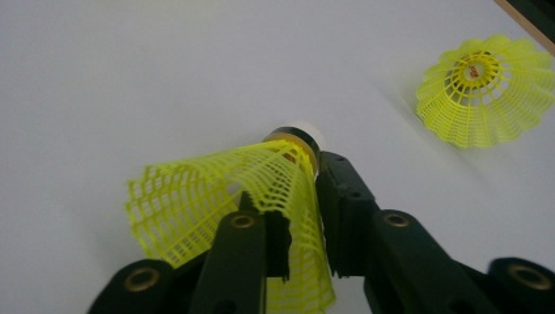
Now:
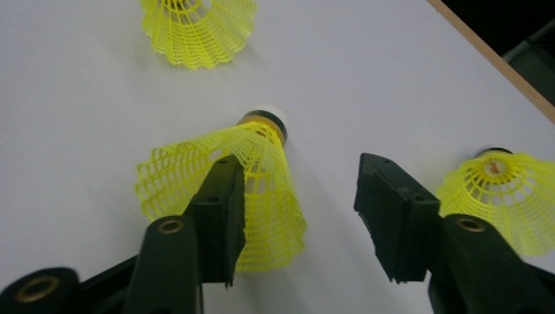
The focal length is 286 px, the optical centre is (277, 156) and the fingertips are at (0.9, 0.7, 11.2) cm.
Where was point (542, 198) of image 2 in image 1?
[518, 88]
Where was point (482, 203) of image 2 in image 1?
[461, 105]
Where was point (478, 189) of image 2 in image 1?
[458, 93]
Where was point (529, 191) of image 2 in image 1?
[506, 86]
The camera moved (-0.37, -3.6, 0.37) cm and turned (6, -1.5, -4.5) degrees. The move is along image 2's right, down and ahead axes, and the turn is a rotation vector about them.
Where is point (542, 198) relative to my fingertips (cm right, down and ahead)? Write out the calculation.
Match in image 1: (518, 88)
Lens distortion: small
Without the rotation = (518, 88) rotated by (-6, 1.5, 4.5) degrees = (531, 137)
Disparity in y = 137 - 198 = -61 px
Pixels from centre = 137 - 156 = -19 px
Depth = (focal length × move down - pixels from centre × move ahead) / disparity = (286 × (-3.6) - (-19) × 0.37) / (-61) = (-1029.6 - (-7.03)) / (-61) = -1022.57 / (-61) = 16.8 cm
Right of the camera ≈ 15.8 cm
Down from the camera ≈ 2.4 cm
Offset = (right, down, depth) - fingertips = (15.8, 2.4, 16.8) - (0.9, 0.7, 11.2) = (14.9, 1.7, 5.6) cm
Between the fingers? no
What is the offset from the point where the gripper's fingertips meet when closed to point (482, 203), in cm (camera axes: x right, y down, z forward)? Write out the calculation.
Match in image 1: (461, 105)
Lens distortion: small
Without the rotation = (461, 105) rotated by (-6, 1.5, 4.5) degrees = (472, 150)
Disparity in y = 150 - 203 = -53 px
Pixels from centre = 150 - 156 = -6 px
Depth = (focal length × move down - pixels from centre × move ahead) / disparity = (286 × (-3.6) - (-6) × 0.37) / (-53) = (-1029.6 - (-2.22)) / (-53) = -1027.38 / (-53) = 19.4 cm
Right of the camera ≈ 14.1 cm
Down from the camera ≈ 3.2 cm
Offset = (right, down, depth) - fingertips = (14.1, 3.2, 19.4) - (0.9, 0.7, 11.2) = (13.2, 2.5, 8.2) cm
Between the fingers? no
